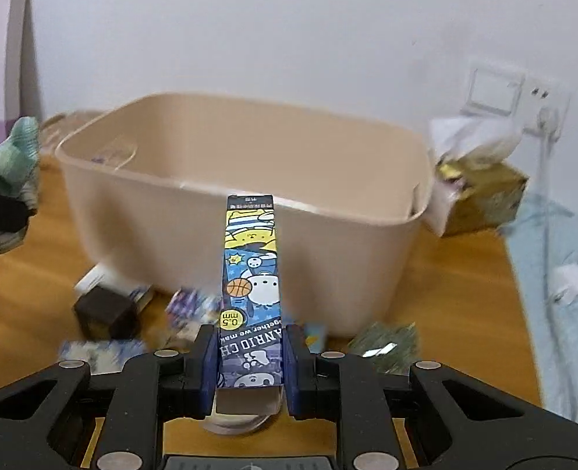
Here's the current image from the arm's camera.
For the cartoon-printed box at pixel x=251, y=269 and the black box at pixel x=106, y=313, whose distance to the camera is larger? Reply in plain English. The black box, I'd say.
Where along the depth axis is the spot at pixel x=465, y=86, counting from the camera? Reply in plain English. Looks like 58.8 cm.
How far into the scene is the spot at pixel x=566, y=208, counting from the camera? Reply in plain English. Its depth is about 63.8 cm.
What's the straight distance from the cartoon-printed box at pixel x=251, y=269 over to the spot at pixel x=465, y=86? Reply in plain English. 56.0 cm or so.
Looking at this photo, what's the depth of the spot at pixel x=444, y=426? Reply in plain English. 6.8 cm from the camera.
